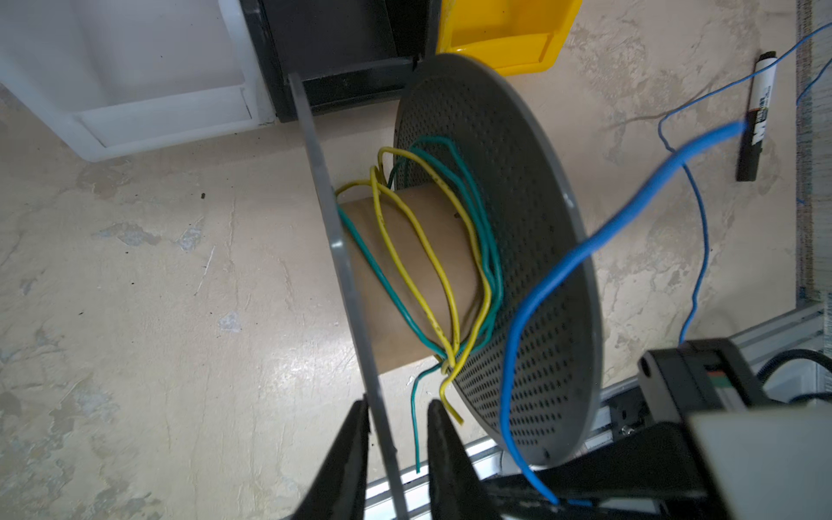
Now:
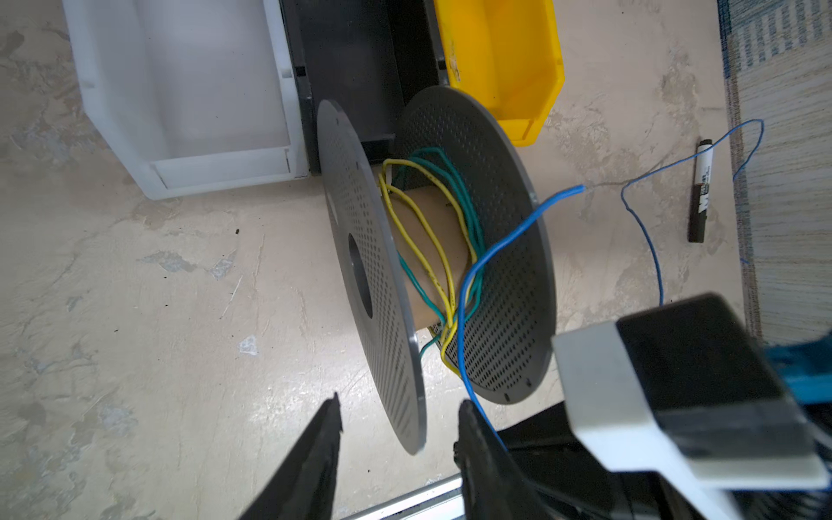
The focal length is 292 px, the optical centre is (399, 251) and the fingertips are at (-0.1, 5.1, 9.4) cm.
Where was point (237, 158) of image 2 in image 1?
[183, 104]
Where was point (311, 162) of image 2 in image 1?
[277, 106]
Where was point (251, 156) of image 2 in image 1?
[200, 100]
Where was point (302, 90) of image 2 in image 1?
[247, 5]
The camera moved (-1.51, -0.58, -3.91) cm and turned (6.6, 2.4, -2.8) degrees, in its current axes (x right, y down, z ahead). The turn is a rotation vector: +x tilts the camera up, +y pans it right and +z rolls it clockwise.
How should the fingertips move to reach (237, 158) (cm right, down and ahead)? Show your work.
Same point in image 1: (183, 104)
Lens distortion: small
Without the rotation = (183, 104) rotated by (-6.6, -2.4, 2.8) degrees = (182, 130)
Disparity in x = 182 - 237 = -55 px
Pixels from centre = 182 - 399 = -217 px
Depth = (focal length * move right - pixels from centre * move ahead) / disparity = (292 * (-1.51) - (-217) * (-3.91)) / (-55) = (-440.92 - 848.47) / (-55) = -1289.39 / (-55) = 23.4 cm
Right of the camera ≈ -12.9 cm
Down from the camera ≈ -7.0 cm
From the fingertips = (right, down, depth) - fingertips = (-12.9, -7.0, 23.4) - (-0.1, 5.1, 9.4) = (-12.8, -12.1, 14.0) cm
Between the fingers? no
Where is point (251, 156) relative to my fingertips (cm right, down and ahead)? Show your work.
Same point in image 1: (200, 100)
Lens distortion: small
Without the rotation = (200, 100) rotated by (-6.6, -2.4, 2.8) degrees = (200, 127)
Disparity in x = 200 - 251 = -51 px
Pixels from centre = 200 - 399 = -199 px
Depth = (focal length * move right - pixels from centre * move ahead) / disparity = (292 * (-1.51) - (-199) * (-3.91)) / (-51) = (-440.92 - 778.09) / (-51) = -1219.01 / (-51) = 23.9 cm
Right of the camera ≈ -12.1 cm
Down from the camera ≈ -7.2 cm
From the fingertips = (right, down, depth) - fingertips = (-12.1, -7.2, 23.9) - (-0.1, 5.1, 9.4) = (-12.0, -12.3, 14.5) cm
Between the fingers? no
